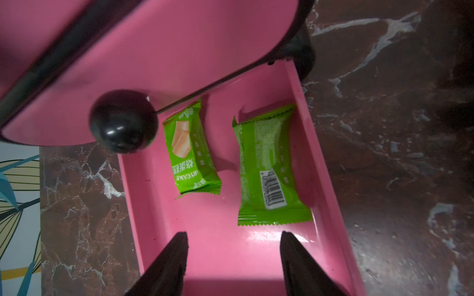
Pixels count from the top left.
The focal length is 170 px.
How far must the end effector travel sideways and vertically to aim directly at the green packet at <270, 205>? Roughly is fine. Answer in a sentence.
Go 26 millimeters right and 2 millimeters up.
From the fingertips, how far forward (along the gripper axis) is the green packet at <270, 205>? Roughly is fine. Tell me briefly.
The green packet at <270, 205>: 24 millimeters.
